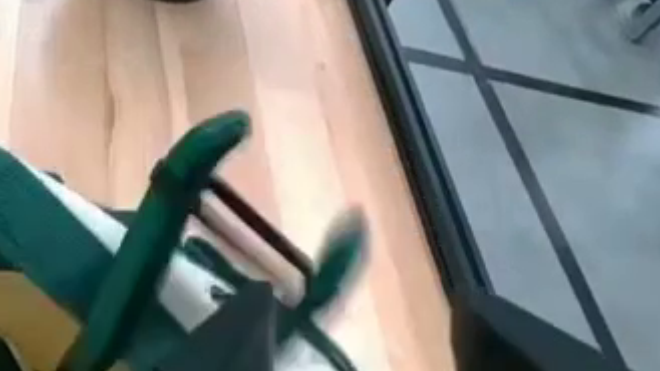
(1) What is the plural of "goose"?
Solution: The plural of "goose" is "geese".
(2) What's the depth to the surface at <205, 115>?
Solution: about 38.3 centimetres
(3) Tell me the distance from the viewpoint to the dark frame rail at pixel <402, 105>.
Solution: about 45.1 centimetres
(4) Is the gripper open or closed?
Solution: It is open
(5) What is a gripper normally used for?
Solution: Grasping and holding things
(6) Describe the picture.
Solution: A blurry view shows a green and white object with curved green parts over a light wooden surface, beside a black rail and a grey area crossed by dark lines.
